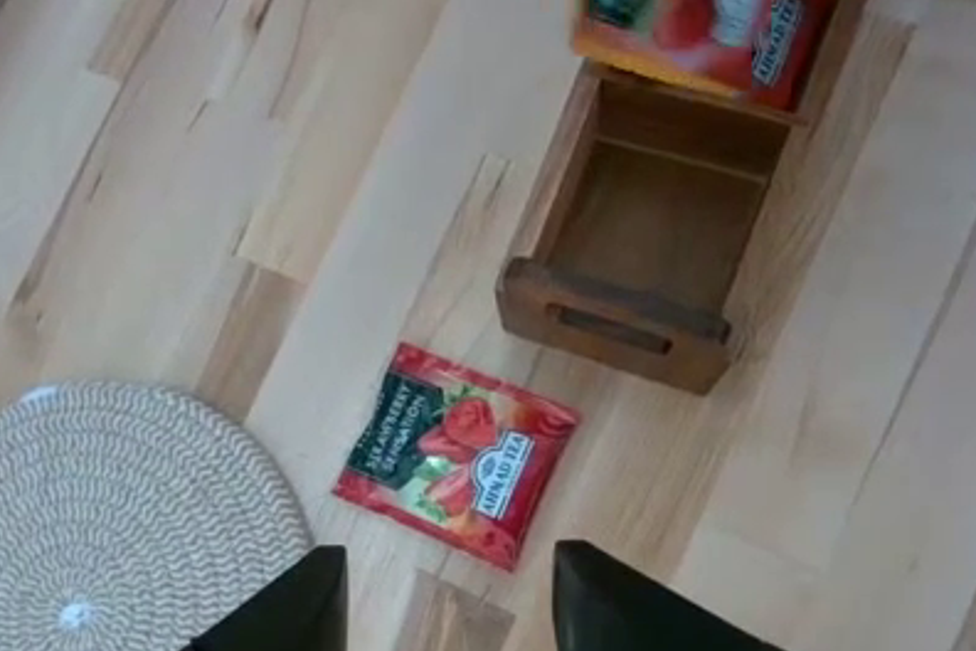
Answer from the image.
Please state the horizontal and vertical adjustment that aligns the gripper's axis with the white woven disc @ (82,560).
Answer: The sideways and vertical offset from the gripper's axis to the white woven disc @ (82,560) is 13.3 cm to the left and 10.1 cm down.
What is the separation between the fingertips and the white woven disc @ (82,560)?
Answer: The distance from the fingertips to the white woven disc @ (82,560) is 25.5 cm.
